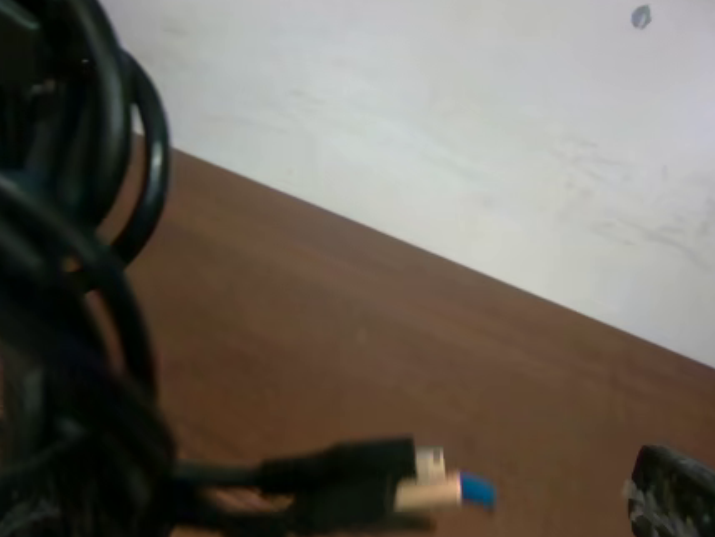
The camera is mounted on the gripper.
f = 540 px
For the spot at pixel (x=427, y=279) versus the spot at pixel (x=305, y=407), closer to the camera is the spot at pixel (x=305, y=407).
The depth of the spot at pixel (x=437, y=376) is 0.550m.
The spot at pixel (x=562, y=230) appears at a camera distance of 0.632m.
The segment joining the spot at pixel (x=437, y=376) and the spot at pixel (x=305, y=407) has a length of 0.142m.
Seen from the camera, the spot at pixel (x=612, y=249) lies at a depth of 0.619m.
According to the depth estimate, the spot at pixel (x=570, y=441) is 0.514m from the camera.
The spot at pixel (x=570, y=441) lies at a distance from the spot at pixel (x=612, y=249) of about 0.234m.
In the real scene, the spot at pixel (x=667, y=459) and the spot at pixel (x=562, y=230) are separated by 0.587m, point to point.
